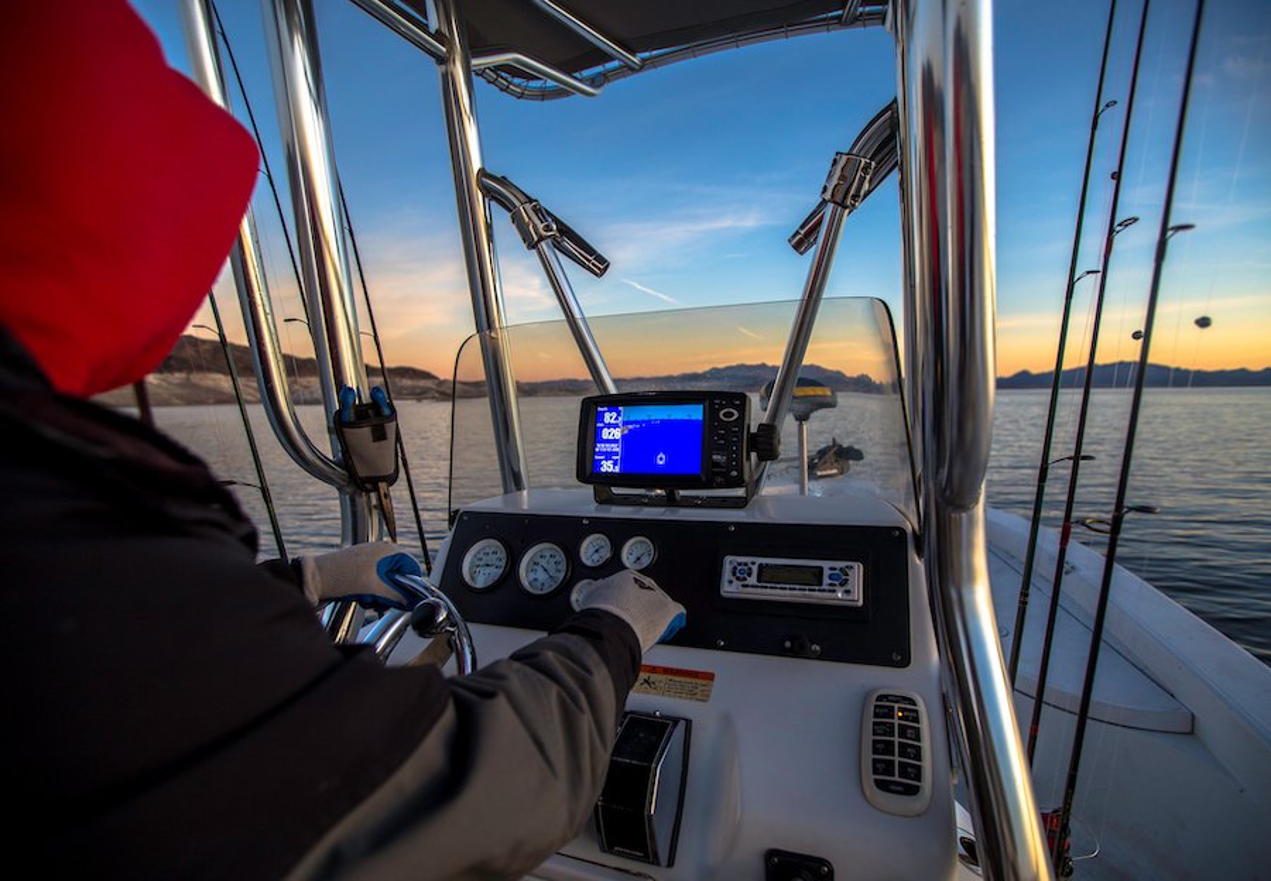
Prompt: I'd like to know which is nearer the camera: the white glove near x=359, y=575 or the fishing rod near x=387, y=386.
Response: the white glove

Prompt: Is the glass windscreen near x=703, y=362 nearer to the camera than the dashboard panel near x=701, y=573, or the other way round?
Response: the dashboard panel

Prompt: How long is the glass windscreen near x=703, y=362 in reality, in cm? A rough figure will do.
Response: 72 centimeters

Prompt: Measure the straight-line distance from the white glove near x=359, y=575 to the fishing rod near x=387, y=386. Use cm. A rough figure will do.
Response: 67 centimeters

Prompt: What is the maximum extent of the dashboard panel near x=701, y=573, in cm? A rough figure will do.
Response: 64 centimeters

